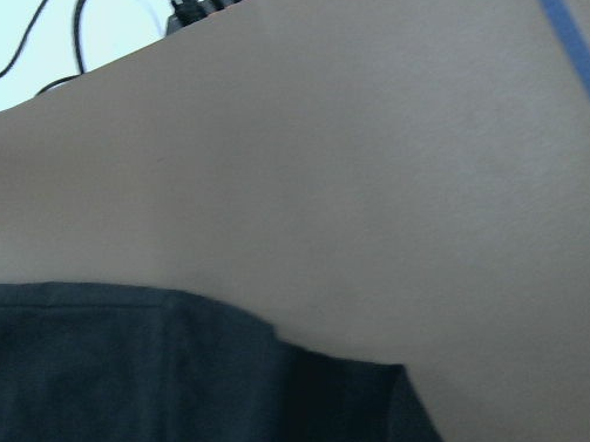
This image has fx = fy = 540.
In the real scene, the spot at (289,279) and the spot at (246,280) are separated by 2 cm, point to point.
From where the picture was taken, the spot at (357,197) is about 25 cm away.
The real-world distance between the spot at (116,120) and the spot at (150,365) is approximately 15 cm.
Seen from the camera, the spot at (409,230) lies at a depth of 24 cm.
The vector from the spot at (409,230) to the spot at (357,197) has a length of 3 cm.
